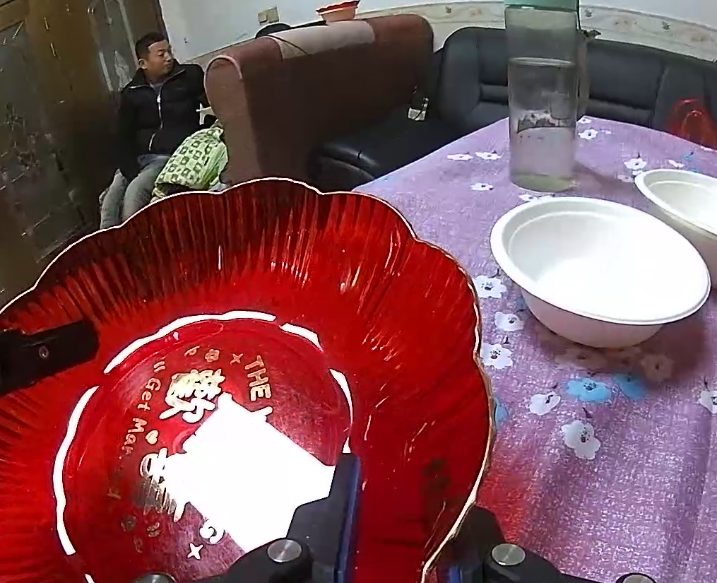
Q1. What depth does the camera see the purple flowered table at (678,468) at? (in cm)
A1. 14.5 cm

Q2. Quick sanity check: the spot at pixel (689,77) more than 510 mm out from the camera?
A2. yes

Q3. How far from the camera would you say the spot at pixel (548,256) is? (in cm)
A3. 26.4 cm

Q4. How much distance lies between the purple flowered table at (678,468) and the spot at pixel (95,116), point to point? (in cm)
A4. 323.9 cm

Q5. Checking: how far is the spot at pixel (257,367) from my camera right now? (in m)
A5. 0.170 m

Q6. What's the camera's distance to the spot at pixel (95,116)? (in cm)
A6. 238.6 cm

